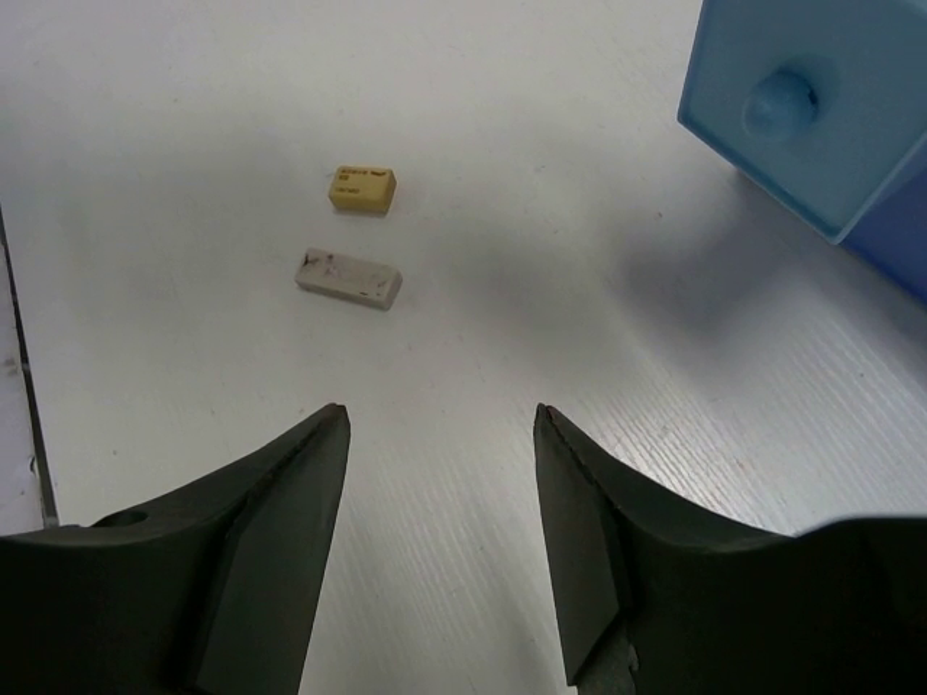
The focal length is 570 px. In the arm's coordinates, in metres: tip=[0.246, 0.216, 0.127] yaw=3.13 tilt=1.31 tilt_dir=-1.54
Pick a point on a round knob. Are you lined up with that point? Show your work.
Round knob: pixel (779, 109)
Going straight down, the gripper lands at: (487, 496)
Gap right in the picture ≈ 0.099 m
Gap up in the picture ≈ 0.084 m
Picture right, in the arm's axes = (cos(yaw), sin(yaw)) = (cos(3.13), sin(3.13)) = (-1.000, 0.012)
Picture up, in the arm's axes = (-sin(yaw), cos(yaw)) = (-0.012, -1.000)
Move = gap right × picture right + gap up × picture up = 0.099 × (-1.000, 0.012) + 0.084 × (-0.012, -1.000) = (-0.100, -0.083) m
Target = tip + move = (0.246, 0.216) + (-0.100, -0.083) = (0.146, 0.133) m
Length of the move = √((-0.100)² + (-0.083)²) = 0.130 m
Lined up (within 0.02 m)? 0.130 ≥ 0.02, so no
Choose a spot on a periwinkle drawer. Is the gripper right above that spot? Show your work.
Periwinkle drawer: pixel (806, 90)
Going straight down, the gripper lands at: (487, 496)
Gap right in the picture ≈ 0.106 m
Gap up in the picture ≈ 0.088 m
Picture right, in the arm's axes = (cos(yaw), sin(yaw)) = (cos(3.13), sin(3.13)) = (-1.000, 0.012)
Picture up, in the arm's axes = (-sin(yaw), cos(yaw)) = (-0.012, -1.000)
Move = gap right × picture right + gap up × picture up = 0.106 × (-1.000, 0.012) + 0.088 × (-0.012, -1.000) = (-0.107, -0.087) m
Target = tip + move = (0.246, 0.216) + (-0.107, -0.087) = (0.139, 0.129) m
Length of the move = √((-0.107)² + (-0.087)²) = 0.138 m
Lined up (within 0.02 m)? 0.138 ≥ 0.02, so no
